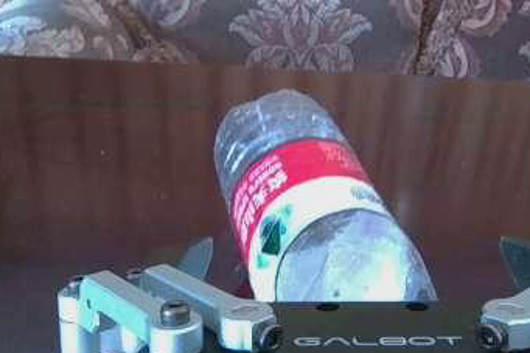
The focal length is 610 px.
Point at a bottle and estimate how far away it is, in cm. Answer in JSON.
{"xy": [319, 238], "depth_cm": 21.2}
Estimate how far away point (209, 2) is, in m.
1.33
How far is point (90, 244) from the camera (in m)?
0.29
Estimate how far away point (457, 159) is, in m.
0.38
